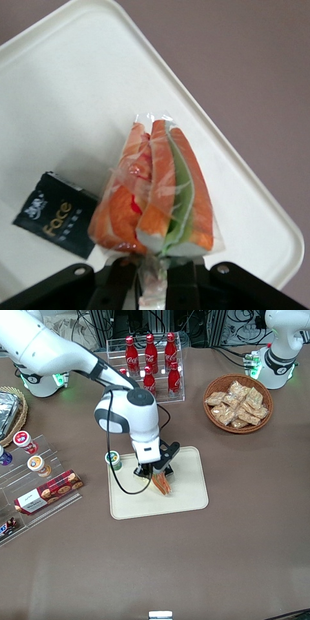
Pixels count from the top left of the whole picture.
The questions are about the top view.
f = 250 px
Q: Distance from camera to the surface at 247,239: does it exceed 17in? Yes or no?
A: No.
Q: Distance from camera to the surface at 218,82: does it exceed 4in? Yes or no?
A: Yes.
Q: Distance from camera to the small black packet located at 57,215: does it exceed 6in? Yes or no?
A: Yes.
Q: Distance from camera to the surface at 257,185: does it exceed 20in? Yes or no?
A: No.
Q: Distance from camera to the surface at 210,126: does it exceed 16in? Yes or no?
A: No.
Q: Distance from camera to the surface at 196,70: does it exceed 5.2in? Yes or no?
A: Yes.
